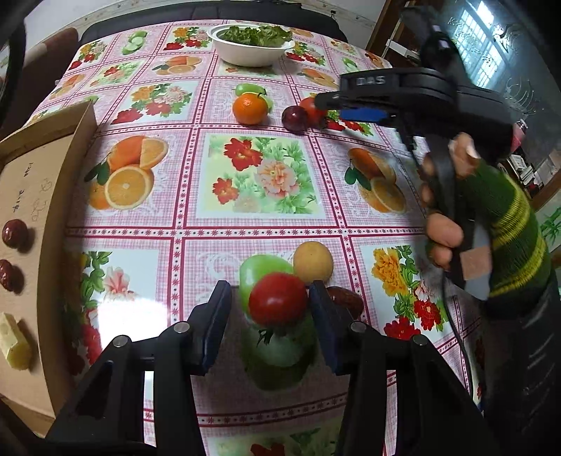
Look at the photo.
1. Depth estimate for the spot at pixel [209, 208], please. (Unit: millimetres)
151 mm
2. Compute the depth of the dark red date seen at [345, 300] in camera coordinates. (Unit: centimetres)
12.1 cm
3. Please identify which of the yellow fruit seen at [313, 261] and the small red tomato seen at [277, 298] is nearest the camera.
The small red tomato
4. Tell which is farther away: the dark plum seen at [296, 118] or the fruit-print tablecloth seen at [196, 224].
The dark plum
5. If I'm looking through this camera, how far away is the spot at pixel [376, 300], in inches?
5.5 in
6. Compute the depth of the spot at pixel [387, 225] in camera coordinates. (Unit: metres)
0.178 m
